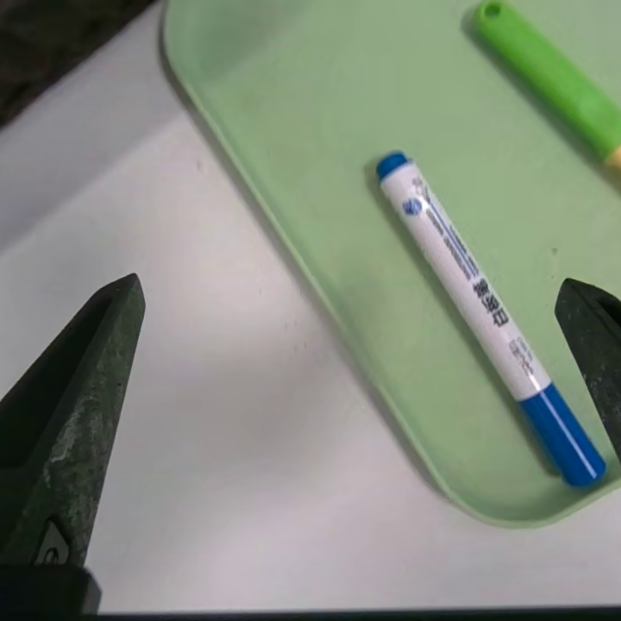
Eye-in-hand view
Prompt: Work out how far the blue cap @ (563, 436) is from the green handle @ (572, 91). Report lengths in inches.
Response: 5.1 in

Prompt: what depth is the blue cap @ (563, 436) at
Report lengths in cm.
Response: 20.5 cm

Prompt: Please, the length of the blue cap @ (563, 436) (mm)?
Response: 38 mm

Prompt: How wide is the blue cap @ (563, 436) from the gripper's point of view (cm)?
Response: 1.6 cm

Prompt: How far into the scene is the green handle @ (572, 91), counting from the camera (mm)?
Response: 207 mm

